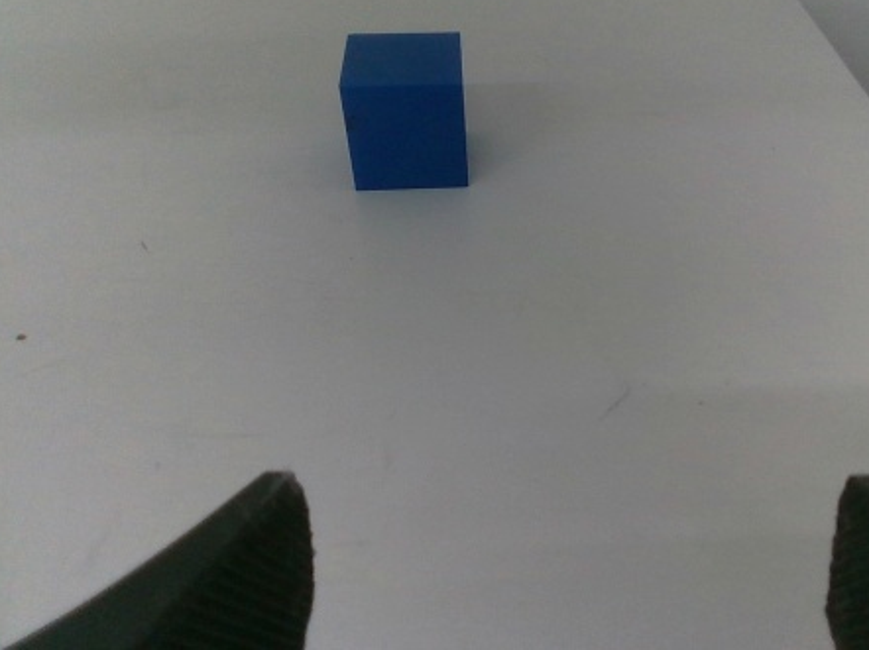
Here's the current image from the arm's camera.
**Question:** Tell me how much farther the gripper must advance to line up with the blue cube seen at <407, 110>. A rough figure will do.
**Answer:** 27 cm

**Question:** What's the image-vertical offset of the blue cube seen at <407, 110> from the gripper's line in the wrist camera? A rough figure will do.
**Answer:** up 2 cm

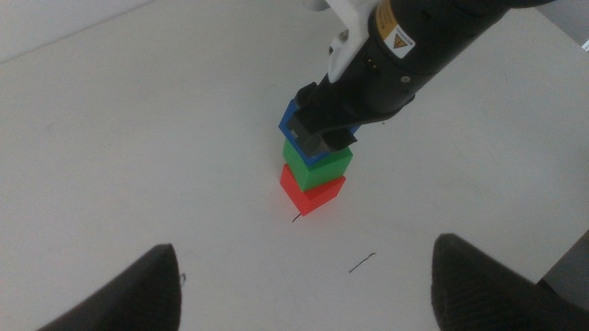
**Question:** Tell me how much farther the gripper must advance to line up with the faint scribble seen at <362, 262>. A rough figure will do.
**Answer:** 29 cm

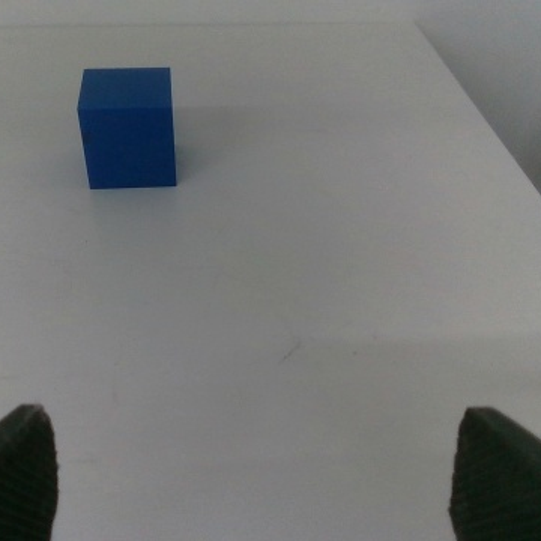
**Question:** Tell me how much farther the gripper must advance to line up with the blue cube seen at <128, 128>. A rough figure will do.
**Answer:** 27 cm

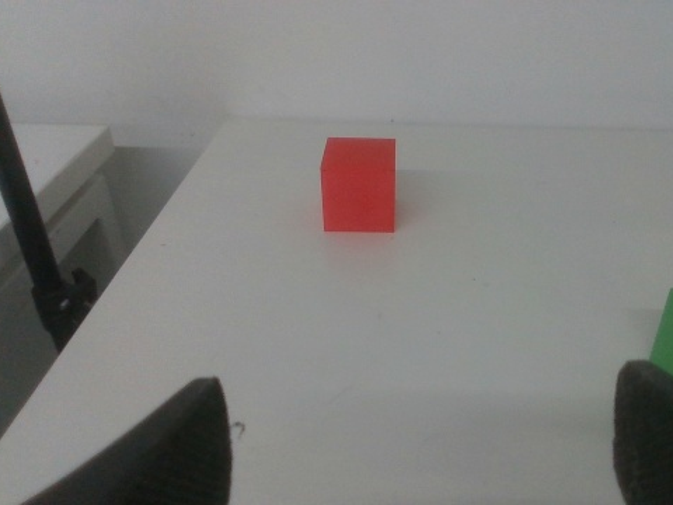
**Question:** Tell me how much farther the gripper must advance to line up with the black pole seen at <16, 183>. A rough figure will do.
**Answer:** 31 cm

